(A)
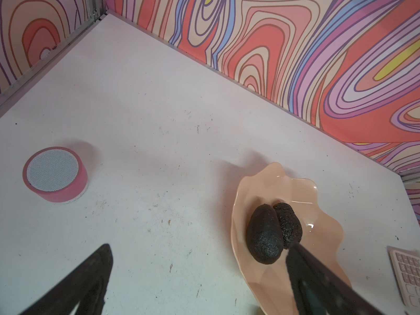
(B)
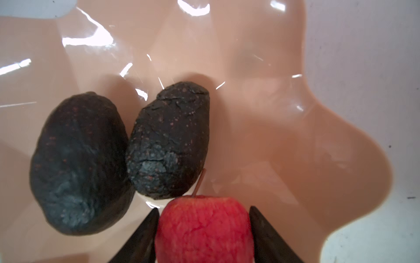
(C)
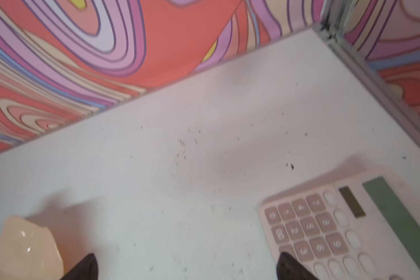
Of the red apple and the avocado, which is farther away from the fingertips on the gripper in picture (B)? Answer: The avocado.
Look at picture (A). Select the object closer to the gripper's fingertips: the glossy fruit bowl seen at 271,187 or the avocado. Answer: The avocado.
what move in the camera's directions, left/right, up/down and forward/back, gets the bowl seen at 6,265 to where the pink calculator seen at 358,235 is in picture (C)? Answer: Right 493 millimetres, then up 96 millimetres, then back 121 millimetres.
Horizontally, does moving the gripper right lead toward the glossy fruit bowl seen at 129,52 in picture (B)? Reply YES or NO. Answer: NO.
